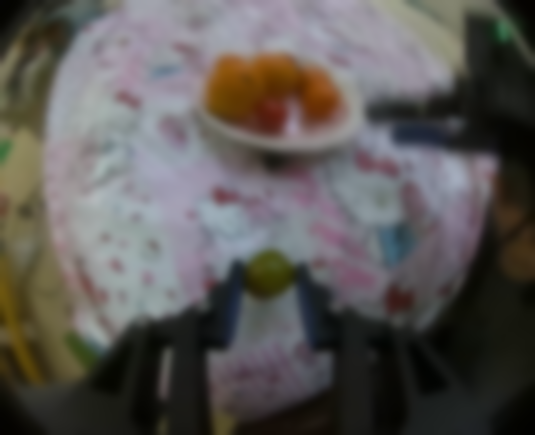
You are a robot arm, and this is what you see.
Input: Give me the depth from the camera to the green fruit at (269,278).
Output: 11.0 cm
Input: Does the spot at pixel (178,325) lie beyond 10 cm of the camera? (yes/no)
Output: no
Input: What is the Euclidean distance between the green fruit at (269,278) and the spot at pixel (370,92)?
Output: 31.5 cm
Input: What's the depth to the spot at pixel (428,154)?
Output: 21.2 cm
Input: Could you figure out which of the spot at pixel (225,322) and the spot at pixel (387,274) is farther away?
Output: the spot at pixel (387,274)
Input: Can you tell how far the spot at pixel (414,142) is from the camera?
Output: 14.7 cm
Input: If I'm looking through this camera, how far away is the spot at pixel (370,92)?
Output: 25.5 cm
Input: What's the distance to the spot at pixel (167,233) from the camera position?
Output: 14.9 cm
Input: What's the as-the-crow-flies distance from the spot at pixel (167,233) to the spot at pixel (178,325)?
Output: 10.2 cm
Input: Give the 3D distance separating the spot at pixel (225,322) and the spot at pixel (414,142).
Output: 20.1 cm
